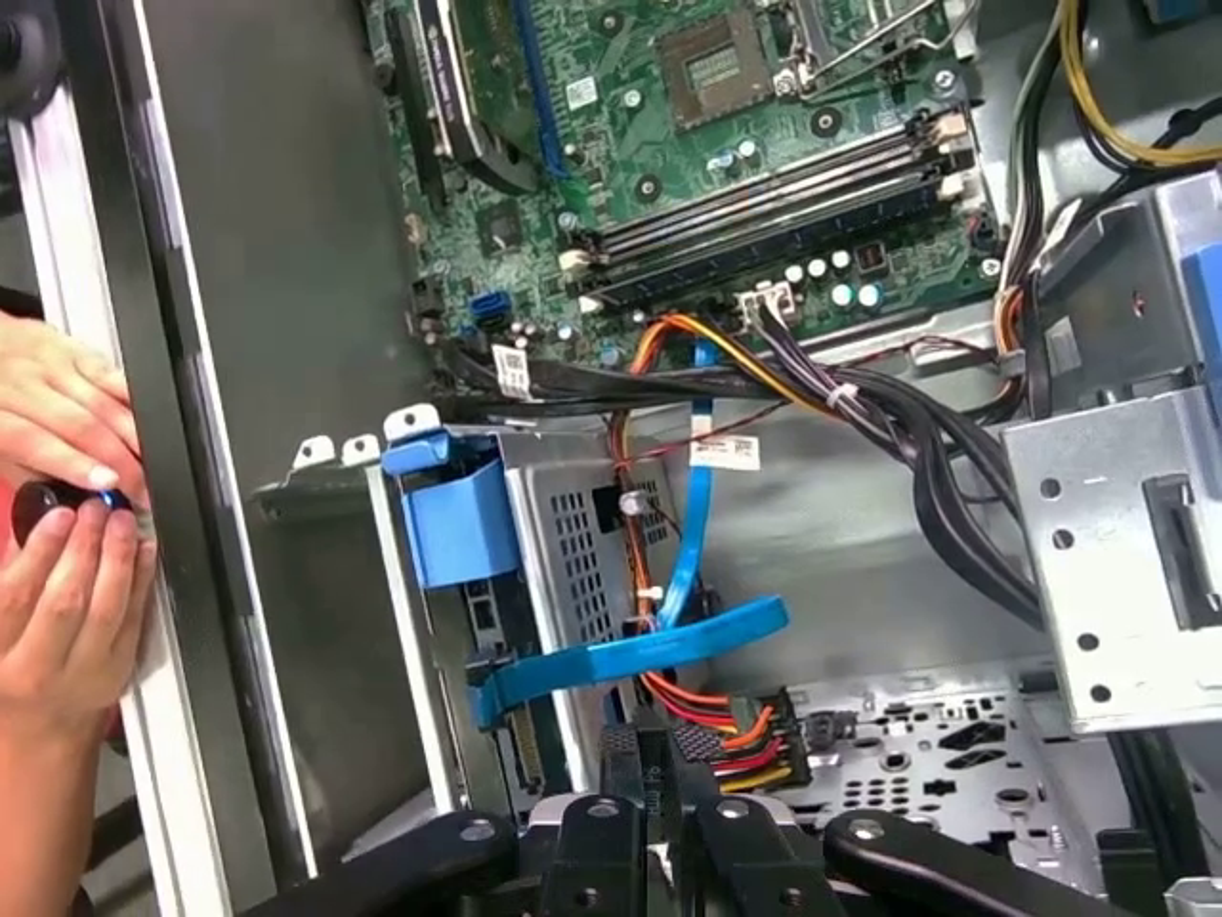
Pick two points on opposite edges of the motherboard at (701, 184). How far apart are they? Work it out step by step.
Real size ≈ 25.7 cm
Edge pixels: (401, 184), (982, 184)
Size in the image = 982 − 401 = 581 px
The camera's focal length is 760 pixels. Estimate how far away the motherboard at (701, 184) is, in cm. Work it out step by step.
Depth = focal length × real size ÷ size in the image = 760 × 25.7 ÷ 581 = 33.6 cm
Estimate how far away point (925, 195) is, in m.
0.265
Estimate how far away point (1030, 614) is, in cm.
17.9
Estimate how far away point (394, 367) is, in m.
0.331
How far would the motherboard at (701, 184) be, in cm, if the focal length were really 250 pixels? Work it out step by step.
Depth = focal length × real size ÷ size in the image = 250 × 25.7 ÷ 581 = 11.1 cm
